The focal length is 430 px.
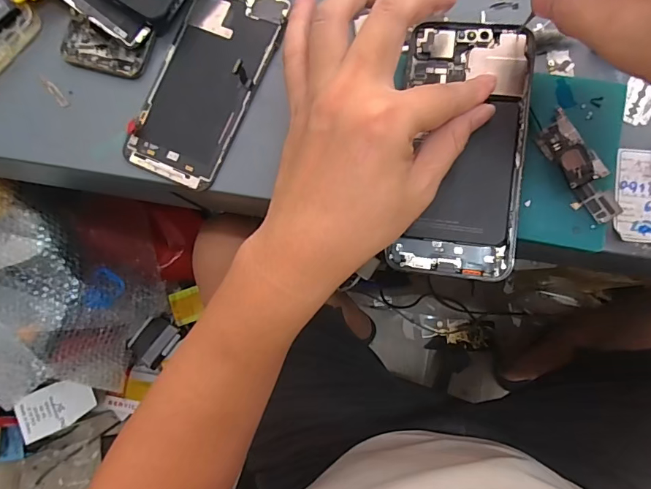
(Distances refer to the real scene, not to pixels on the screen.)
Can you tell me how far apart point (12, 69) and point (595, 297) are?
102.6 cm

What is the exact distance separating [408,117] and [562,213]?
0.400 feet

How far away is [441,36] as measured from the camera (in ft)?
0.889

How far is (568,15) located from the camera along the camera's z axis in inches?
7.51

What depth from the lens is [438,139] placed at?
23.6cm

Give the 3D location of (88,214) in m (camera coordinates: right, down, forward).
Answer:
(-0.419, -0.053, 0.784)

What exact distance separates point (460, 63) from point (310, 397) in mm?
386

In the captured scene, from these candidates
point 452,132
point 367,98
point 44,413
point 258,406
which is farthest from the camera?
point 44,413

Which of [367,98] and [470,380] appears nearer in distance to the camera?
[367,98]

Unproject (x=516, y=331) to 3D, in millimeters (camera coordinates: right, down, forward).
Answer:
(425, 193, 921)

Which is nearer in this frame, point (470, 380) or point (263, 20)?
point (263, 20)

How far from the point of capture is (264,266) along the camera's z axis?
0.234 metres

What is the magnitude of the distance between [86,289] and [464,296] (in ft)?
2.479

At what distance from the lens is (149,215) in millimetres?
900

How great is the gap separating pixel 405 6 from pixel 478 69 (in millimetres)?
74

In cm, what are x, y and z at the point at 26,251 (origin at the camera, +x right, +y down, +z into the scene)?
(-48.2, 1.1, 72.0)

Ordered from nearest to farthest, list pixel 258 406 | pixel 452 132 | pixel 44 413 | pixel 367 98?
pixel 367 98, pixel 452 132, pixel 258 406, pixel 44 413

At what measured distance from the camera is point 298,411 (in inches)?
19.32

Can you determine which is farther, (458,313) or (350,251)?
(458,313)

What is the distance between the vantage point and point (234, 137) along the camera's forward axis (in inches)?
12.26

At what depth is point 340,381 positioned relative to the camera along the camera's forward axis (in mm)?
516

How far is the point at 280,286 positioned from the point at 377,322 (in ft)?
2.618

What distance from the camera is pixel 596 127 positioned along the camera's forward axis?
25.6 cm
